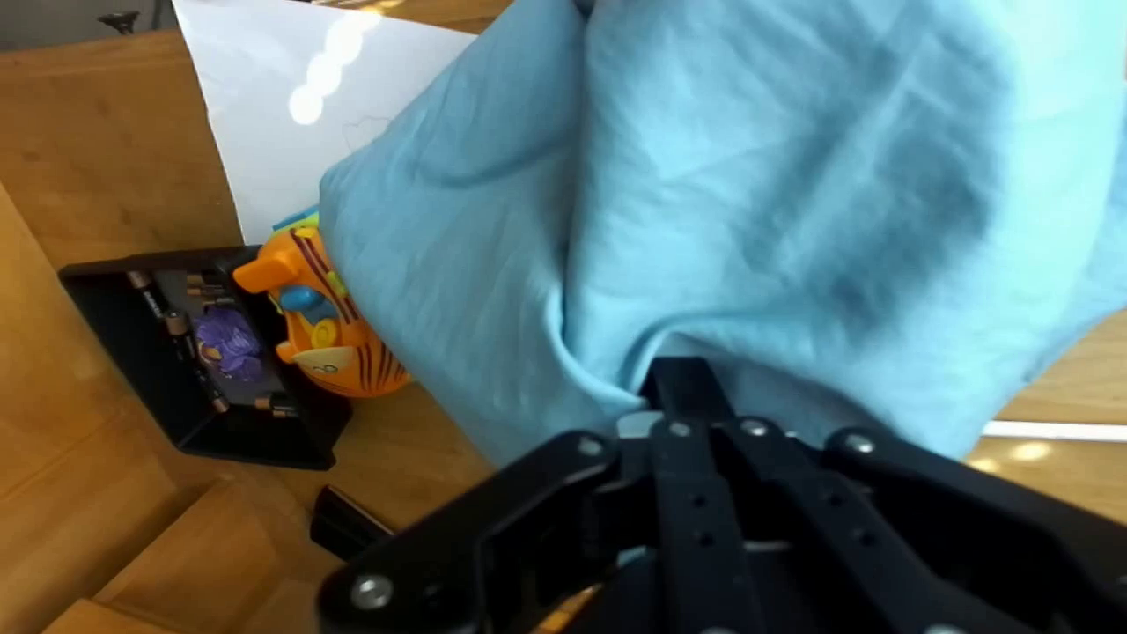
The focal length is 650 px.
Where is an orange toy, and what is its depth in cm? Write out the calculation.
Pixel: (351, 361)
Edges: (269, 236), (362, 397)
Size in the image = sqrt((362 - 269)**2 + (397 - 236)**2) = 186 px
True size ~ 10.9 cm
Distance = focal length * true size / size in the image = 650 * 10.9 / 186 = 38.1 cm
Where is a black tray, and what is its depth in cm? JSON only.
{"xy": [133, 351], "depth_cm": 49.1}
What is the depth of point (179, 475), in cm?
63.1
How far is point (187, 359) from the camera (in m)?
0.519
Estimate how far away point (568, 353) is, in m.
0.157
